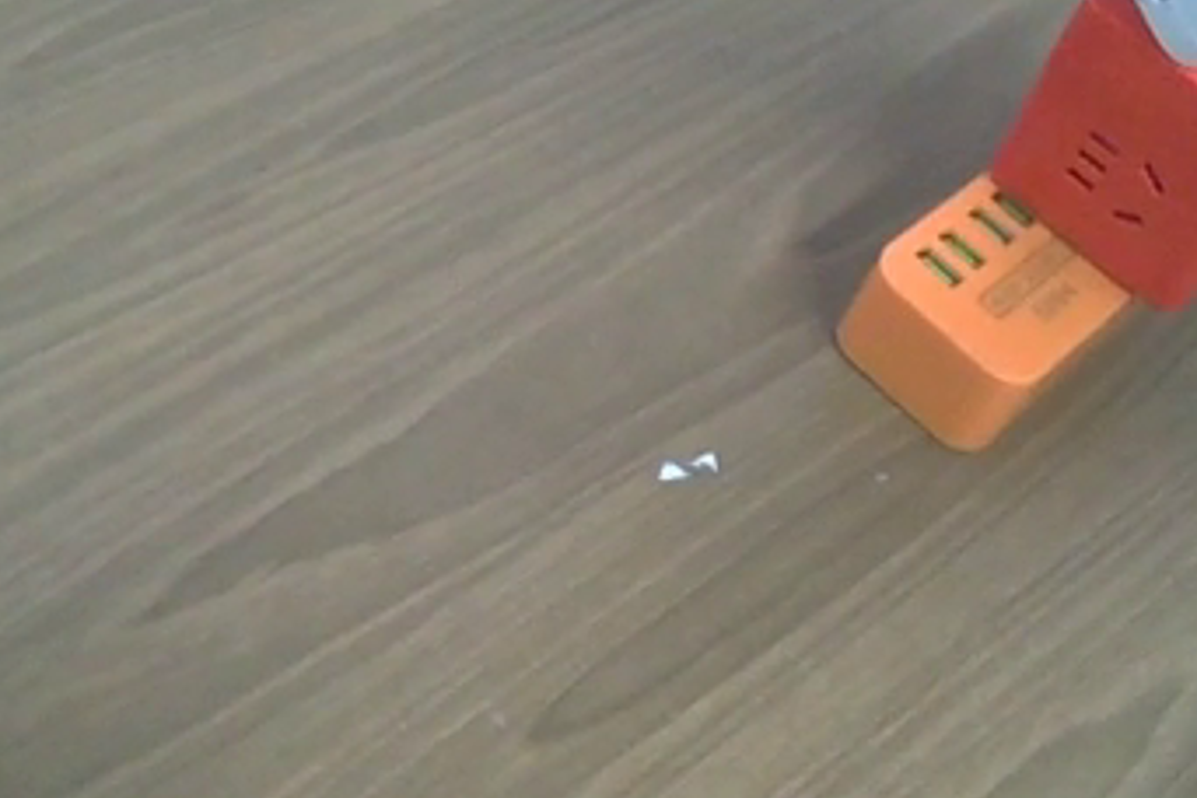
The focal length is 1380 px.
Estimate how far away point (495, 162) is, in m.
0.373
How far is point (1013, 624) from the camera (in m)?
0.322
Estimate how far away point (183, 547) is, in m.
0.305
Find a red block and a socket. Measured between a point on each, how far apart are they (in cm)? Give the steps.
Red block: at (1156, 162), depth ≈ 30.9 cm
Socket: at (978, 309), depth ≈ 32.8 cm
Offset across the image ≈ 4.6 cm
Depth offset = 32.8 - 30.9 = 1.9 cm
Distance = sqrt(offset across the image^2 + depth offset^2) = sqrt(4.6^2 + 1.9^2) = 5.0 cm
